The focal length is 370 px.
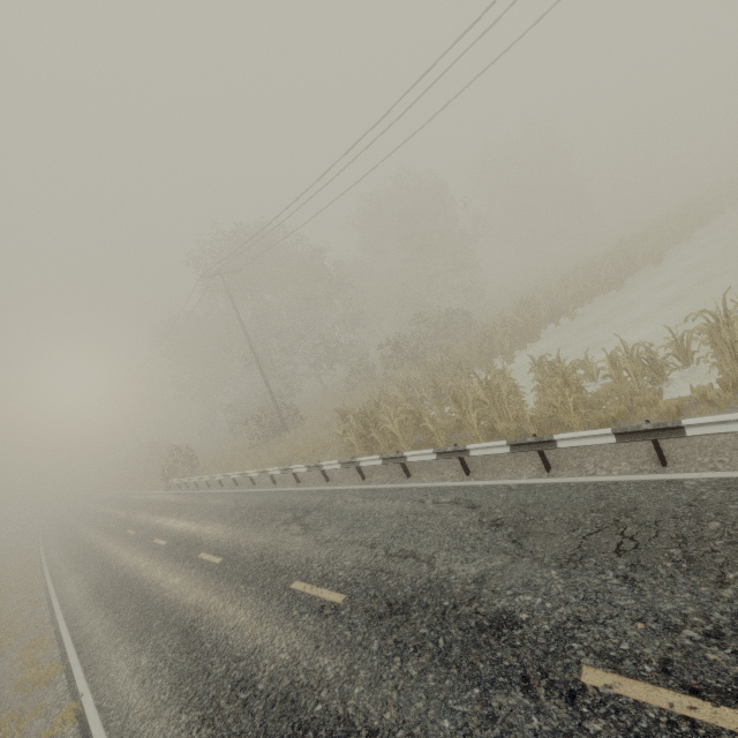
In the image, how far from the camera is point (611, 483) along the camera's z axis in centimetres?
646

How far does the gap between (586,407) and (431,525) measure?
5468mm

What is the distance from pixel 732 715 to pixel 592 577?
5.87ft

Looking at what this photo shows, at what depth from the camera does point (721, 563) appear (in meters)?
4.30

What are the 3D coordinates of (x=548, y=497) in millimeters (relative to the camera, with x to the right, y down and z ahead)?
(3333, 2390, 6859)

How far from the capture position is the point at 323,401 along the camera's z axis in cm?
3150

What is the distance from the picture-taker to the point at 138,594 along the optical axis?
11531 millimetres

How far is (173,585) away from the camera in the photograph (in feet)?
35.8

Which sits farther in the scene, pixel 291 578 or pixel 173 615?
pixel 173 615

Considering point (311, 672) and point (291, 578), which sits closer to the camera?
point (311, 672)

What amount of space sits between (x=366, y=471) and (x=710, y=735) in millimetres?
10255

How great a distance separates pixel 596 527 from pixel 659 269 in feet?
72.8

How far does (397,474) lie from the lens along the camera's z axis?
37.4ft

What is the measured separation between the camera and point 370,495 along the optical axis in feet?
34.4

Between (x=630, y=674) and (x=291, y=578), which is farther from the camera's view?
(x=291, y=578)

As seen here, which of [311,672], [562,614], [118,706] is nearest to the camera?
[562,614]

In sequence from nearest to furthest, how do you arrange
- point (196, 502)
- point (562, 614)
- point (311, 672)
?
point (562, 614)
point (311, 672)
point (196, 502)

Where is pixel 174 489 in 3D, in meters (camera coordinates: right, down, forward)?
(-14.20, 8.81, 26.97)

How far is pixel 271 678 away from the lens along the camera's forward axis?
5.87 metres

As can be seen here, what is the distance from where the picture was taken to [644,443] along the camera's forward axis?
7.32 m
